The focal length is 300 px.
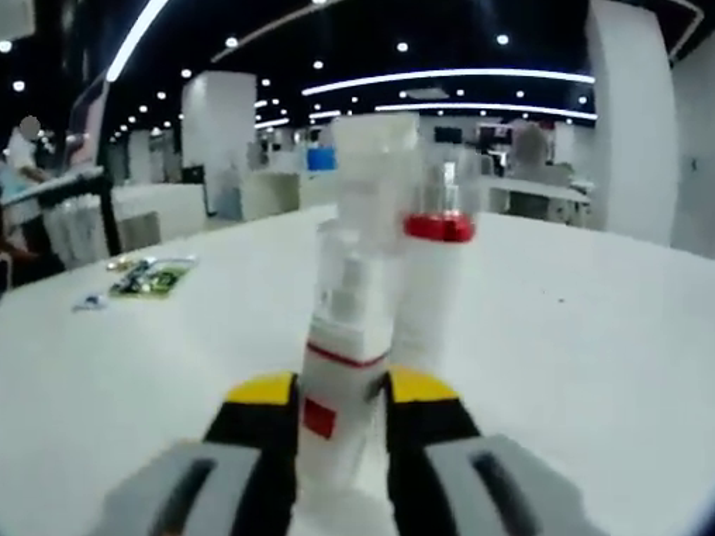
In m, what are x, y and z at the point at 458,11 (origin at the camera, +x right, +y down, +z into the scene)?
(1.243, -2.918, 2.295)

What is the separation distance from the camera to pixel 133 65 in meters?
2.75

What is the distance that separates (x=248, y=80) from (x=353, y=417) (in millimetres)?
5468

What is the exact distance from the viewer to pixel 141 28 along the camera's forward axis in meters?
1.67

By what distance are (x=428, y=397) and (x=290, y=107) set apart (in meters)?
6.26

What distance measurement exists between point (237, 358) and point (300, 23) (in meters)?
4.18

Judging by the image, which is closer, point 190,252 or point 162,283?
point 162,283

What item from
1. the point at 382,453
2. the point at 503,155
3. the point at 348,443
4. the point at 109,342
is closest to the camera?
the point at 348,443

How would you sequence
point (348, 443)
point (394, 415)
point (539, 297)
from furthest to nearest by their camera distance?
point (539, 297) → point (348, 443) → point (394, 415)

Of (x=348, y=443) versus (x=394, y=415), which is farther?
(x=348, y=443)

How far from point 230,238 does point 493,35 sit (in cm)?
419.4

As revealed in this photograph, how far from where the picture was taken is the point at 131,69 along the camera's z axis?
2851 mm

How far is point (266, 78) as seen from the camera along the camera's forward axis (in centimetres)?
459.5

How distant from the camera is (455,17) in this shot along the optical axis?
2.44 meters

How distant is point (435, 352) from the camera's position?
0.545ft

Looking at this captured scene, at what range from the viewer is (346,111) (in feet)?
17.65

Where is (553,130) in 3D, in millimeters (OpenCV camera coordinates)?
(3772, -2481, 4204)

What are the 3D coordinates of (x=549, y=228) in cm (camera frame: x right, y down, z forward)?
(53.1, -9.6, 68.2)

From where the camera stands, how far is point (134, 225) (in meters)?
1.53

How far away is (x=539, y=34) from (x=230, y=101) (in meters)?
4.76

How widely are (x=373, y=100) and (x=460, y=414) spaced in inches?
244.16

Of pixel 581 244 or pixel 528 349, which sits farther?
pixel 581 244

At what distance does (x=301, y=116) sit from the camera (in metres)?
5.30
